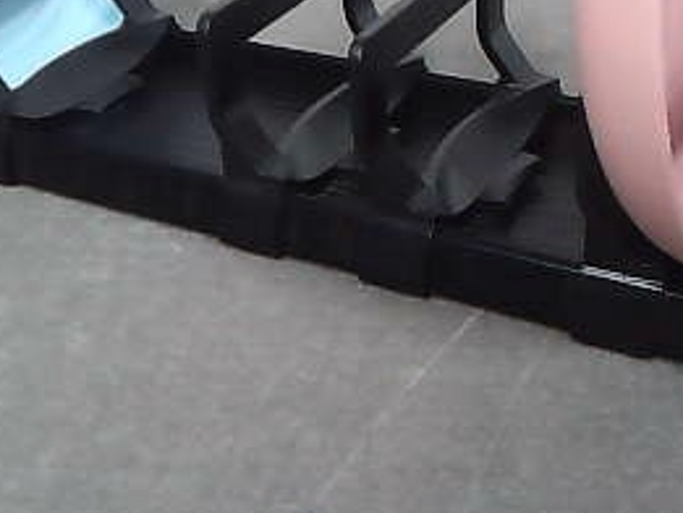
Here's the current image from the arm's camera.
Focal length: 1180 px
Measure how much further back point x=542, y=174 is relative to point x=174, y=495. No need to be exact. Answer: Roughly 0.12 m
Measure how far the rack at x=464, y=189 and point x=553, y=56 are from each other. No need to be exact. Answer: Roughly 0.16 m
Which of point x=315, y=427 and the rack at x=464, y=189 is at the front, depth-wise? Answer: Point x=315, y=427
